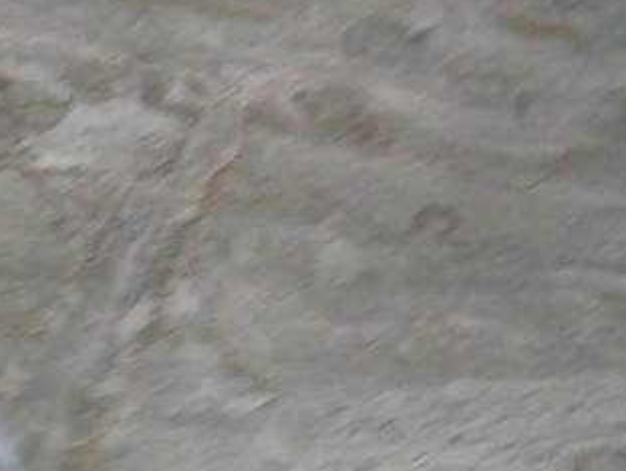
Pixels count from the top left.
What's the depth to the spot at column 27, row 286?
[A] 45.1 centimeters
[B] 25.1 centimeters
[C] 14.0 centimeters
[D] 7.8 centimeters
[B] 25.1 centimeters
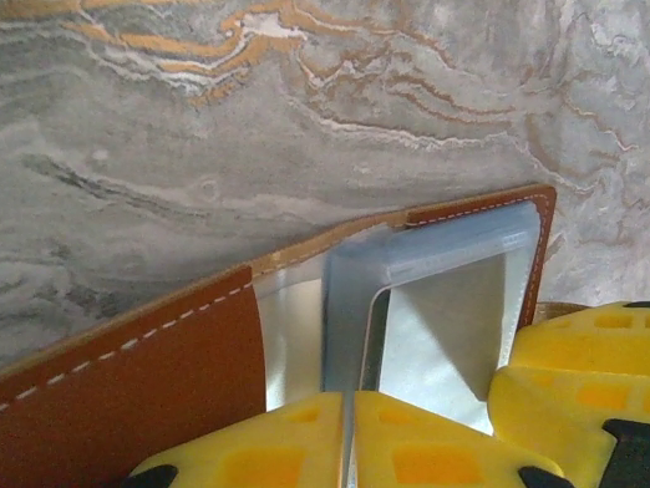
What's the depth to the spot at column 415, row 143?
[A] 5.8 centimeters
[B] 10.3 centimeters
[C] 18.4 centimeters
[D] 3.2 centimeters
[B] 10.3 centimeters
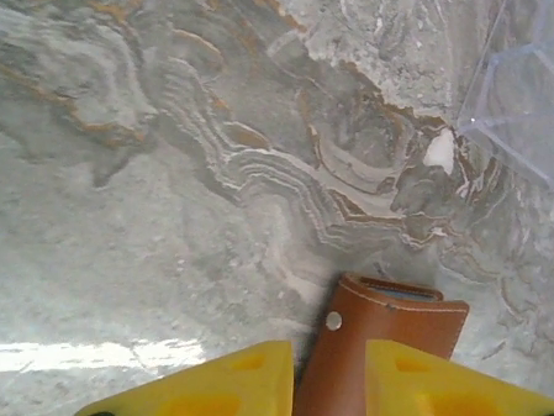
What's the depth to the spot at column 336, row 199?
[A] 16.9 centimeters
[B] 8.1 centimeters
[A] 16.9 centimeters
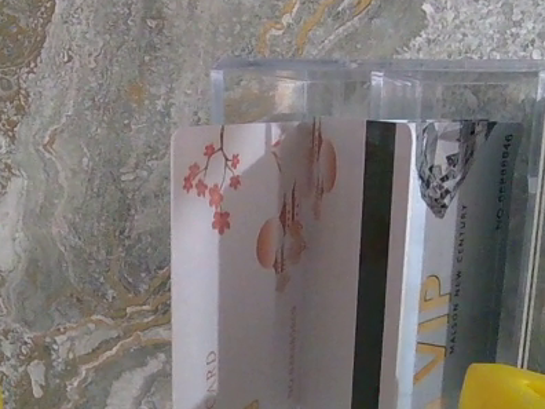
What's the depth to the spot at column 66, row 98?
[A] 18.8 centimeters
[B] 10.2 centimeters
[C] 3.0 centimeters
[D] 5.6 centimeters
[A] 18.8 centimeters
